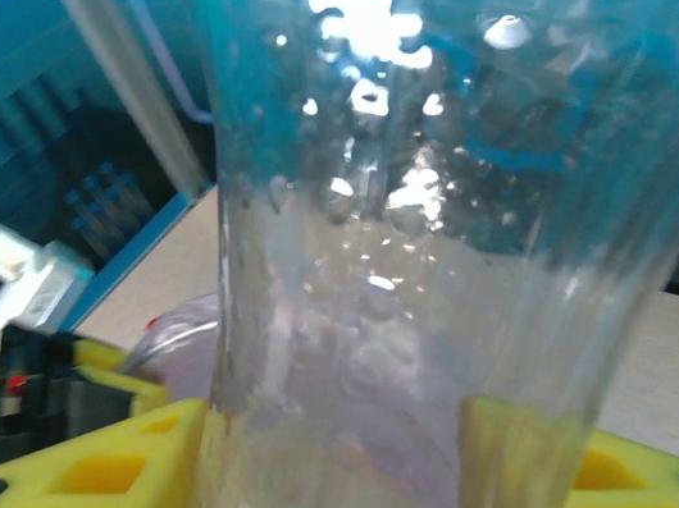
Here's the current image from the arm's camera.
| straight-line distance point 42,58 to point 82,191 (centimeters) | 20.3 |
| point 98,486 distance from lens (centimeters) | 7.2 |
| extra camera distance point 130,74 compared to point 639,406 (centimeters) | 28.5 |
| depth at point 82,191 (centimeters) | 78.6 |
